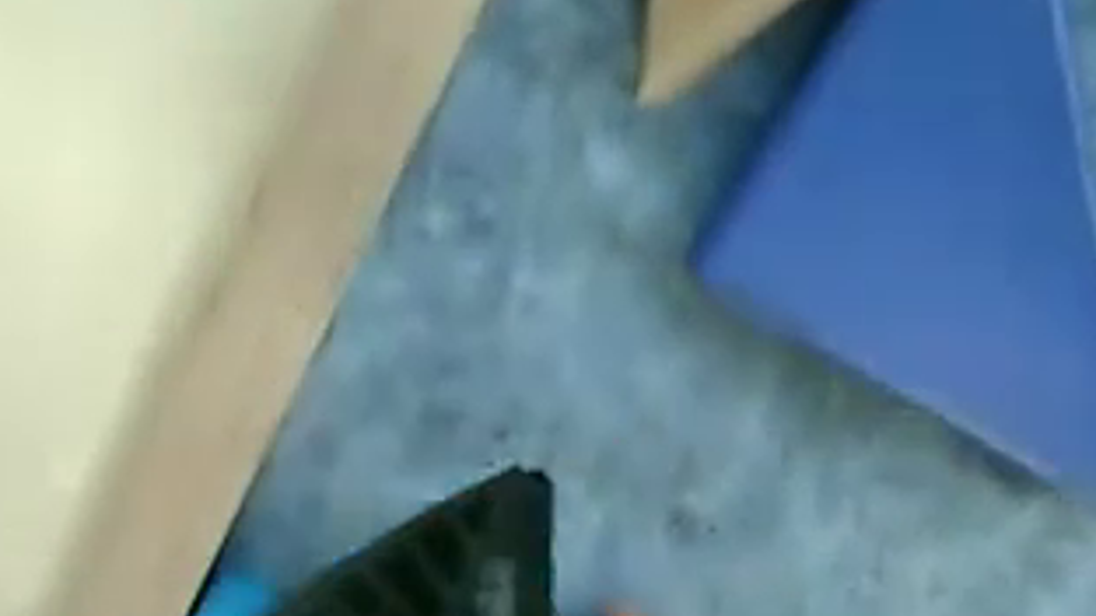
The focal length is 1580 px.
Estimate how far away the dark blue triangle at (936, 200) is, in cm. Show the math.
Real size ≈ 3.1 cm
Opposite edges: (701, 242), (1087, 174)
Apparent size = sqrt((1087 - 701)^2 + (242 - 174)^2) = 392 px
Depth = focal length * real size / apparent size = 1580 * 3.1 / 392 = 12.5 cm
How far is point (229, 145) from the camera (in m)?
0.130
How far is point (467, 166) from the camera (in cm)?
13.5
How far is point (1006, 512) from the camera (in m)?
0.145
